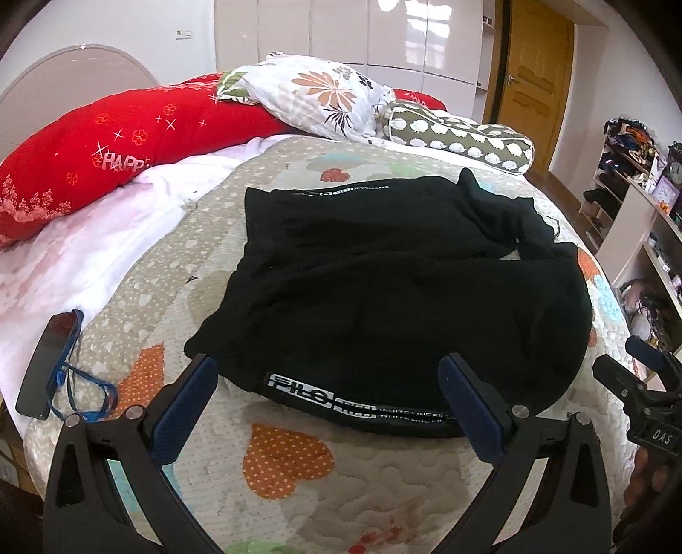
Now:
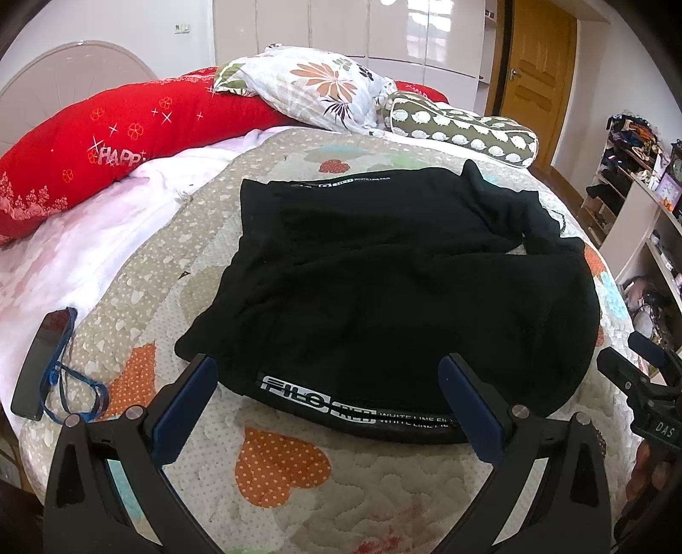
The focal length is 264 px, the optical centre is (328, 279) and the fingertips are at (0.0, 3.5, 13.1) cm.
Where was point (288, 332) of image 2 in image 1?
[293, 333]
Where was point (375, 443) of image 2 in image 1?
[376, 437]
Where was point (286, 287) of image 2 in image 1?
[292, 291]
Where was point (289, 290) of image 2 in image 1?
[295, 294]
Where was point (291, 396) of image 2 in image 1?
[296, 393]
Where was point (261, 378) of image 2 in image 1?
[268, 376]
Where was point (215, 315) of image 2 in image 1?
[222, 318]
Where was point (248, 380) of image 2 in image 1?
[256, 378]
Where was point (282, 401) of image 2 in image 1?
[288, 398]
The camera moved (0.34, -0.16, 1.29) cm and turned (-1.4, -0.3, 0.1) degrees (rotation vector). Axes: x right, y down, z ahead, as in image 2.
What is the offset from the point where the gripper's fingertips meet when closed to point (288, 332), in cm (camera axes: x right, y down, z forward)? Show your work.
In image 1: (293, 333)
Lens distortion: small
Corrected for the turn = (293, 333) rotated by (1.4, 0.3, -0.1) degrees = (295, 326)
Disparity in x = 295 − 288 = 7 px, too small to triangulate
Depth by eye ≈ 17.9 cm
Right of the camera = (x − centre x) × depth ÷ focal length = (288 − 328) × 17.9 ÷ 264 = -2.7 cm
Down from the camera = (y − centre y) × depth ÷ focal length = (332 − 279) × 17.9 ÷ 264 = 3.6 cm
Offset = (right, down, depth) − fingertips = (-2.7, 3.6, 17.9) − (0.0, 3.5, 13.1) = (-2.7, 0.1, 4.8) cm
If I closed now, would that point be between the fingertips? no
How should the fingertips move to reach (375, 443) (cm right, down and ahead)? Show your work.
In image 1: (376, 437)
Lens distortion: too large to triangulate
Depth by eye ≈ 14.2 cm
Right of the camera ≈ 3.0 cm
Down from the camera ≈ 10.5 cm
Offset = (right, down, depth) − fingertips = (3.0, 10.5, 14.2) − (0.0, 3.5, 13.1) = (3.0, 7.0, 1.1) cm
If I closed now, would that point be between the fingertips? no
